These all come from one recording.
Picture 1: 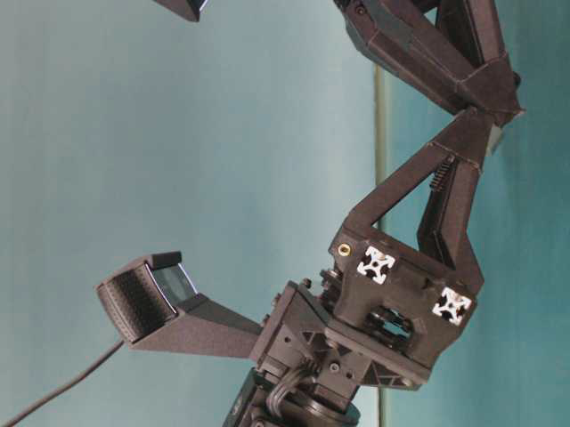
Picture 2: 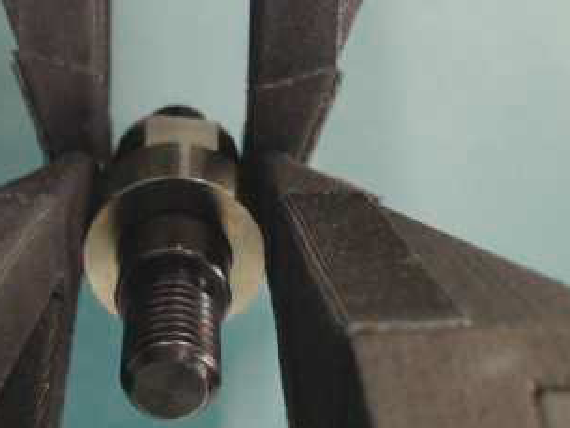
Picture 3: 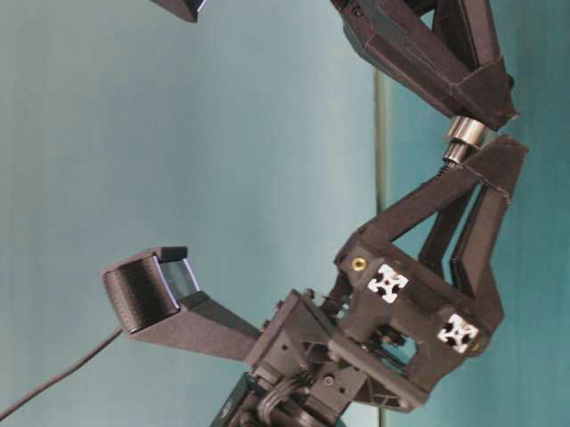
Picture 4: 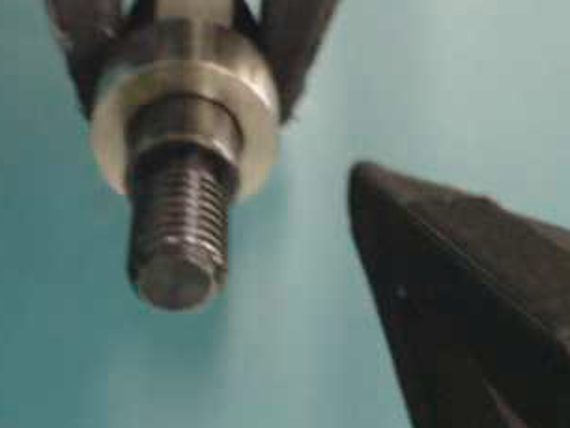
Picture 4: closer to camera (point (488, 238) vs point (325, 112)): point (488, 238)
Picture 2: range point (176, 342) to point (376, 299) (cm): 4.8
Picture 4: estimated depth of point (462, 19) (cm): 26.1
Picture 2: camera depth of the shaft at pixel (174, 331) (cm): 13.8
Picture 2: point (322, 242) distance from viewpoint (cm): 11.3
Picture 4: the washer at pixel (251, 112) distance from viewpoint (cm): 13.0
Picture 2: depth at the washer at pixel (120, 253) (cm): 15.5
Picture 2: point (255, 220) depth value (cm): 15.7
